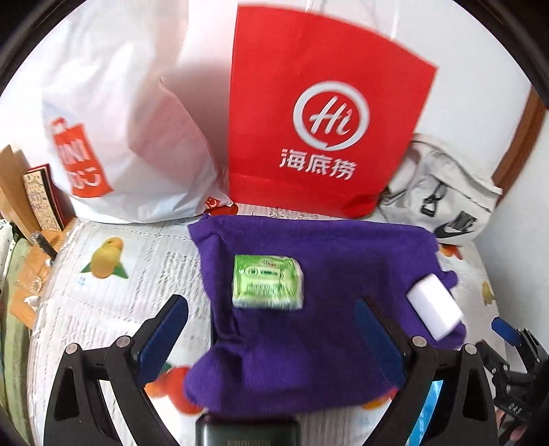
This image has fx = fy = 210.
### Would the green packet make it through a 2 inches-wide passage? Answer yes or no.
no

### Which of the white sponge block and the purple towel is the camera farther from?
the white sponge block

